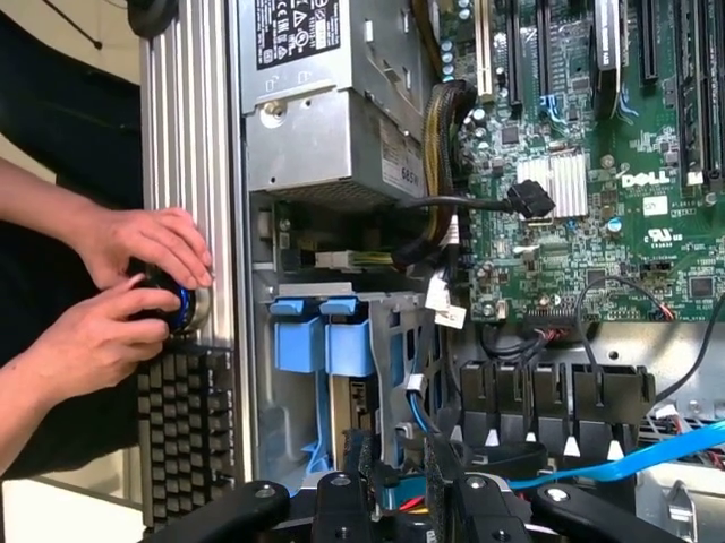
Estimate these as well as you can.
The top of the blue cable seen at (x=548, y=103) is 3.1 centimeters above the tabletop.
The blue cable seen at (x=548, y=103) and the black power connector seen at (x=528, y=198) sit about 8.6 centimeters from each other.
